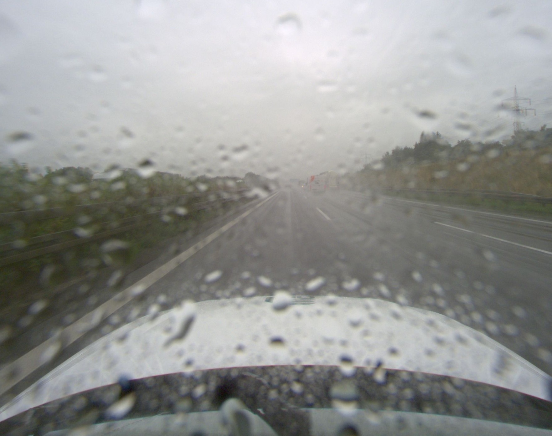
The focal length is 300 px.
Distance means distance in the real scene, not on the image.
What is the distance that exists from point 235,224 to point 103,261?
6.07 meters

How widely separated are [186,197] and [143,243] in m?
4.85

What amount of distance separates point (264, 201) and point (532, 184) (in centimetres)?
1954

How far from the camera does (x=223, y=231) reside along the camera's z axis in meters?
9.91

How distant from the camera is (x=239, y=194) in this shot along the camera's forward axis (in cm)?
2476

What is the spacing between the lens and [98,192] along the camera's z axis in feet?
25.4

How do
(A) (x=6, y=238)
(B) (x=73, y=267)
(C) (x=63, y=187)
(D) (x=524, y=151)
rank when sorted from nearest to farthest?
(A) (x=6, y=238), (B) (x=73, y=267), (C) (x=63, y=187), (D) (x=524, y=151)

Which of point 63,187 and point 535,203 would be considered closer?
point 63,187

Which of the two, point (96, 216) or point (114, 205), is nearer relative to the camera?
point (96, 216)

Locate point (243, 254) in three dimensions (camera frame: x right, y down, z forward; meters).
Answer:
(-0.70, 0.72, 6.53)

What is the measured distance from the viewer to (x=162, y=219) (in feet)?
27.8

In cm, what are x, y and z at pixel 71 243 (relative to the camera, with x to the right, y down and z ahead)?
(-366, 42, 566)

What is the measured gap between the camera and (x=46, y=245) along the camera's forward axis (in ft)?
17.0

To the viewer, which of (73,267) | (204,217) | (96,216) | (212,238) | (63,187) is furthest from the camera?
(204,217)

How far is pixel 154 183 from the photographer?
31.6 ft

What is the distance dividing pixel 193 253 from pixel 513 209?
17.1 metres

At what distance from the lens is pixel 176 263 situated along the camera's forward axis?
6140mm

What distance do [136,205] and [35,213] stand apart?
11.4ft

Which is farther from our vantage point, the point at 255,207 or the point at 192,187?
the point at 255,207

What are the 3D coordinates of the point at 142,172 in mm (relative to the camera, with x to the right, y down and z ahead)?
(-4014, -1387, 9130)

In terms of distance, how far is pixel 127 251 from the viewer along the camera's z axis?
6688 millimetres

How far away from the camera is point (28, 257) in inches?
191

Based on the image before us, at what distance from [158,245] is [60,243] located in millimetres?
2927
